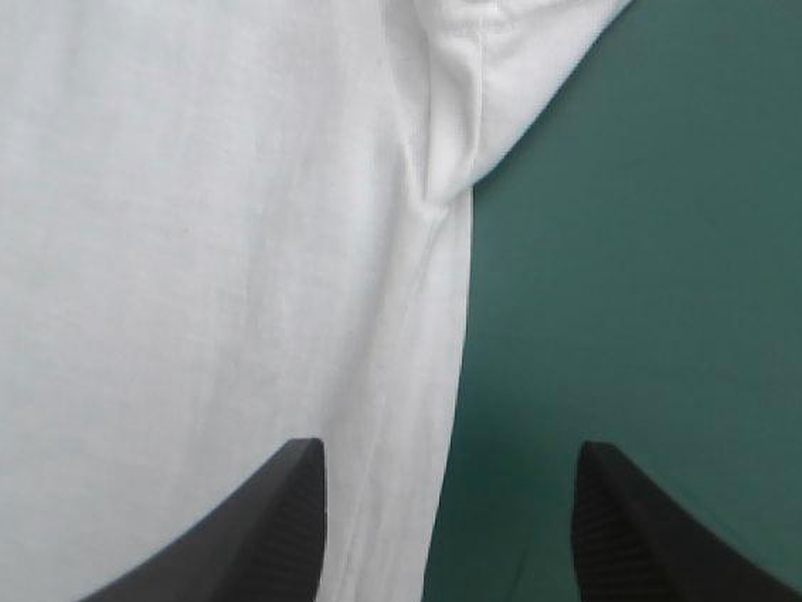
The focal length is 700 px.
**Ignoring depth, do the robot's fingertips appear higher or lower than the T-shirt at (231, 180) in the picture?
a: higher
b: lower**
b

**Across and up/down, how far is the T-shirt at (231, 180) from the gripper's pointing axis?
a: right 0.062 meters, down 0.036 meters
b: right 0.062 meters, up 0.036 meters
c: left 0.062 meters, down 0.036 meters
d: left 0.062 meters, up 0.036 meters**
d

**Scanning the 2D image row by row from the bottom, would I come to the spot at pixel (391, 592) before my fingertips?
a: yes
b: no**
a

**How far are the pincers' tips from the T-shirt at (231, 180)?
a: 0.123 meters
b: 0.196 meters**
a

